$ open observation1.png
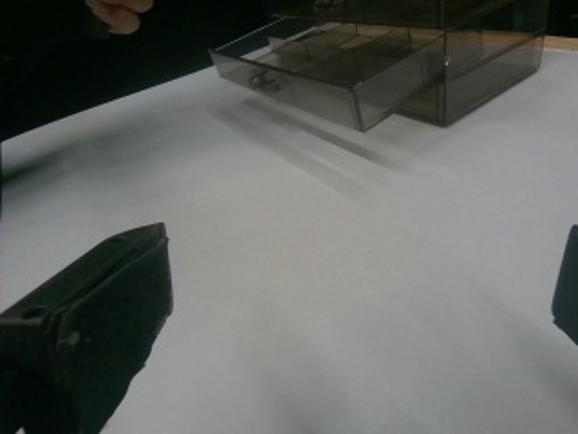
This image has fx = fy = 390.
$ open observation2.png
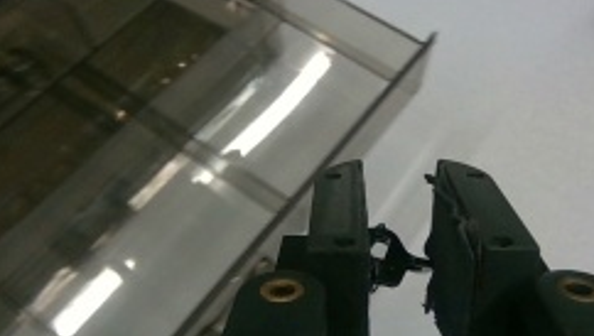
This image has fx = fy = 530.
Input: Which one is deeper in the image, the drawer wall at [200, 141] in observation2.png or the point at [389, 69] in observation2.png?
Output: the drawer wall at [200, 141] in observation2.png
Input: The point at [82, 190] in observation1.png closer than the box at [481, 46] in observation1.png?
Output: no
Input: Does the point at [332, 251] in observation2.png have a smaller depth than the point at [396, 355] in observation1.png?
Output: yes
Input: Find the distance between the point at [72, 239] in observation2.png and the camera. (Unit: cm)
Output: about 20.1 cm
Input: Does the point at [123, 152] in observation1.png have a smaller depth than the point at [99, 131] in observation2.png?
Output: no
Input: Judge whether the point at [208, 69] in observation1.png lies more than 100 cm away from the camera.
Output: no
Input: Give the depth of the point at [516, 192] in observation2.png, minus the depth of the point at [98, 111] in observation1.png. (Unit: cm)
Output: -30.9 cm
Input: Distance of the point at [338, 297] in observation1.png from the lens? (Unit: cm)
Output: about 18.7 cm
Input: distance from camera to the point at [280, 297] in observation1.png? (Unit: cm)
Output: about 19.6 cm
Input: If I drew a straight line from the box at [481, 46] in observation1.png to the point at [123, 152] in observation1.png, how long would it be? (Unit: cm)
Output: about 32.7 cm
